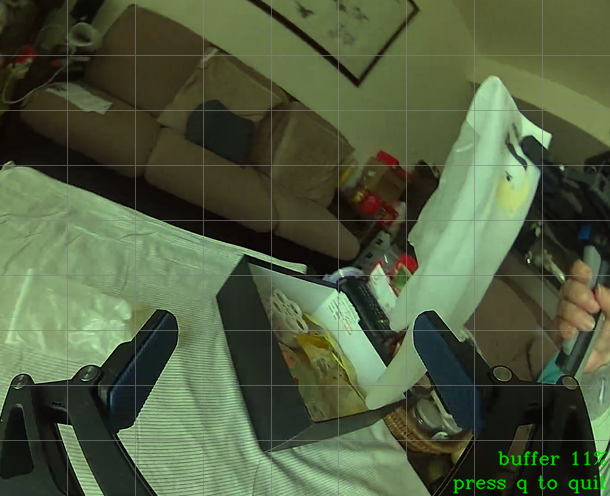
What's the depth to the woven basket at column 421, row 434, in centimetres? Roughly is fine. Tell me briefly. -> 45 cm.
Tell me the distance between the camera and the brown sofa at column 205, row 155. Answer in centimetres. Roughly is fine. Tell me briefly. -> I'd estimate 120 cm.
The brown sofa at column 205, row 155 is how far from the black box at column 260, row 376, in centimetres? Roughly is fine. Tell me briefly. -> Roughly 109 cm.
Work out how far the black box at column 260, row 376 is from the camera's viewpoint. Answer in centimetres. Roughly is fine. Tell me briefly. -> It's roughly 38 cm from the lens.
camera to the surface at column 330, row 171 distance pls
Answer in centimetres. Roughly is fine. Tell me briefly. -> Estimated at 188 cm.
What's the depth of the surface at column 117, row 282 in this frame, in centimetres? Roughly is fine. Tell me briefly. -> It's roughly 40 cm from the lens.
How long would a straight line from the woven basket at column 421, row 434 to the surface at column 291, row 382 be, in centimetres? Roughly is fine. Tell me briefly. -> 34 cm or so.
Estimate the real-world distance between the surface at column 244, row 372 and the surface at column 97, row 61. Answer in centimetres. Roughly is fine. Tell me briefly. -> Looks like 161 cm.
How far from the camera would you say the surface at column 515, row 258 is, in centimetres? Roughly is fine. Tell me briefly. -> It's about 171 cm away.
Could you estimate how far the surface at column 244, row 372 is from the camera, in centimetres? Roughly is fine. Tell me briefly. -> The surface at column 244, row 372 sits about 41 cm away.
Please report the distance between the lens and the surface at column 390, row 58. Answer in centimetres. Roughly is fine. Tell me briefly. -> Close to 185 cm.
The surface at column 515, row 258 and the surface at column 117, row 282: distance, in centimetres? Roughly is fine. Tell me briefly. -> Looks like 231 cm.
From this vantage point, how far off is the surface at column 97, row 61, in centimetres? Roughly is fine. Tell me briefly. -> It's 94 cm away.
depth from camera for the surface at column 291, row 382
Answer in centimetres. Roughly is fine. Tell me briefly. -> Close to 34 cm.
